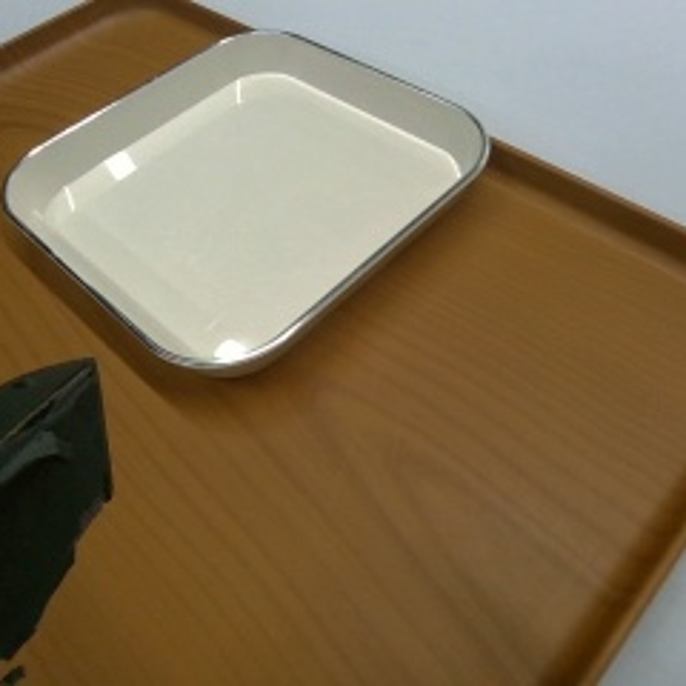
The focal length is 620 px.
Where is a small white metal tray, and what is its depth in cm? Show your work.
Location: (221, 201)
Endpoints: (101, 300), (364, 66)
Size in pixels = sqrt((364 - 101)^2 + (300 - 66)^2) = 352 px
Real size ≈ 14.8 cm
Distance = focal length * real size / size in pixels = 620 * 14.8 / 352 = 26.1 cm
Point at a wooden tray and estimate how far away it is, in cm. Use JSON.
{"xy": [404, 510], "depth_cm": 17.3}
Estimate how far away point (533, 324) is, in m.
0.203
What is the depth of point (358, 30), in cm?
32.3
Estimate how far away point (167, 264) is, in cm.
23.4
